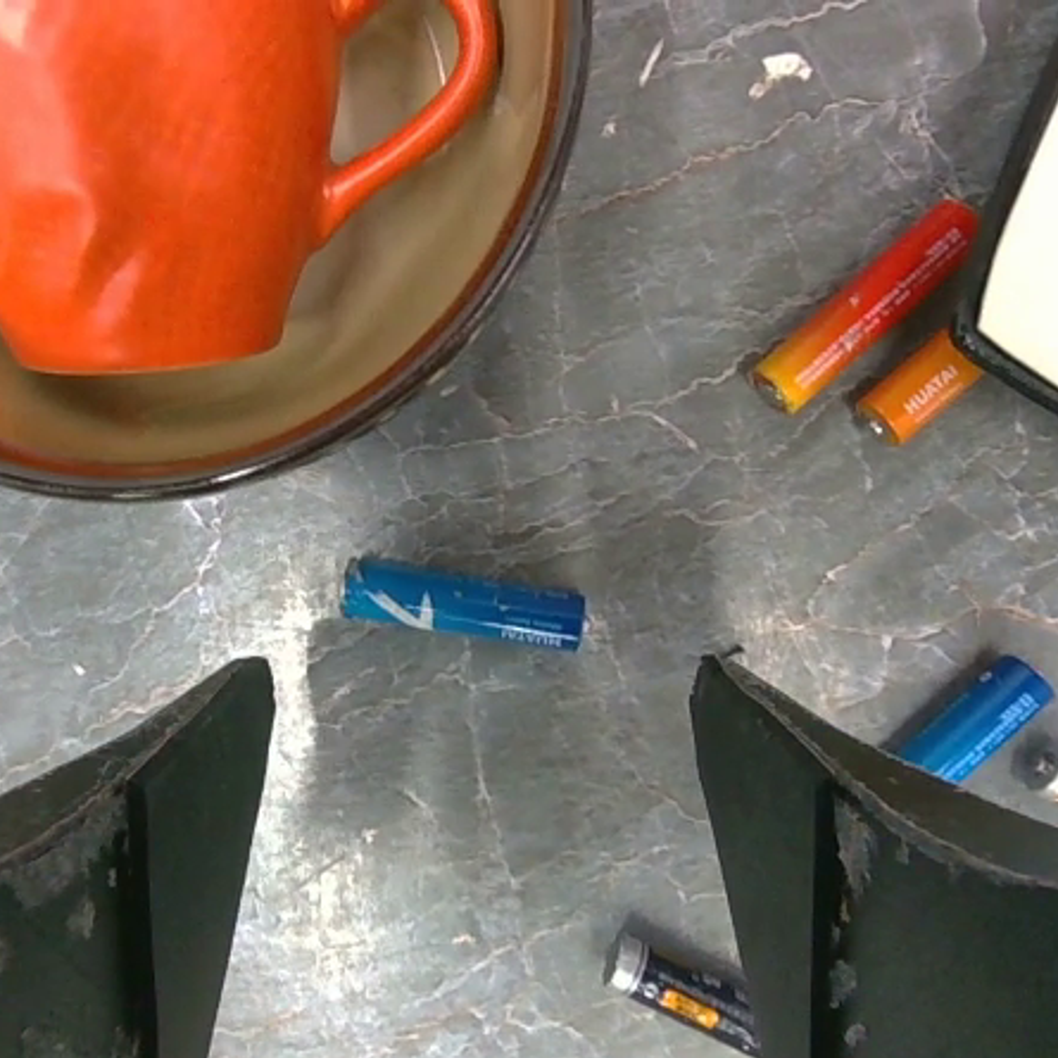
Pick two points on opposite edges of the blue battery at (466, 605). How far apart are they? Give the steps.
Physical size ≈ 4.1 cm
Opposite edges: (346, 586), (582, 624)
Size in the image = √((582 − 346)² + (624 − 586)²) = 239 px
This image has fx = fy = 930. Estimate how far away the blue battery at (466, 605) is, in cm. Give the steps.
Distance = focal length × physical size ÷ size in the image = 930 × 4.1 ÷ 239 = 16.0 cm
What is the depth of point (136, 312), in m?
0.12
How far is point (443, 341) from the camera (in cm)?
10.8
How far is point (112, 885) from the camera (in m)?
0.09
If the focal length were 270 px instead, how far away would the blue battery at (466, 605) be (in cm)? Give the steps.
Distance = focal length × physical size ÷ size in the image = 270 × 4.1 ÷ 239 = 4.6 cm
